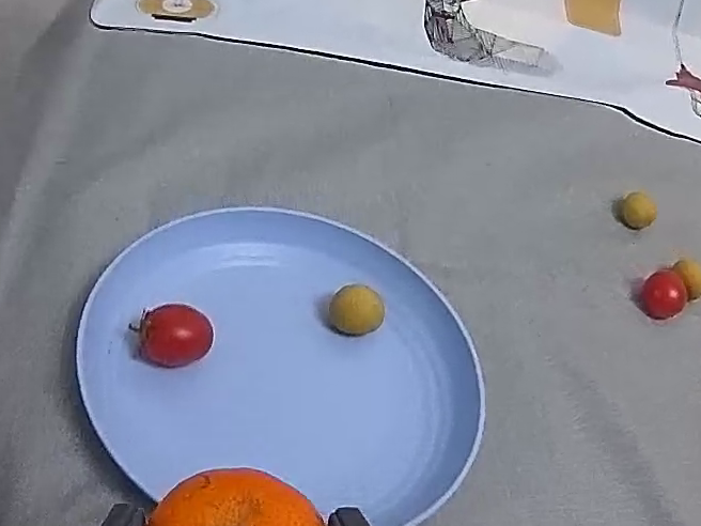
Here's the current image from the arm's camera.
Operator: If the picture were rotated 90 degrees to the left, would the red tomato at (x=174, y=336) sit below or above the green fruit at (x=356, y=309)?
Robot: Below
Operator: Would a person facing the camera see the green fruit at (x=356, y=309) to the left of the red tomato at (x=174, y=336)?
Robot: Yes
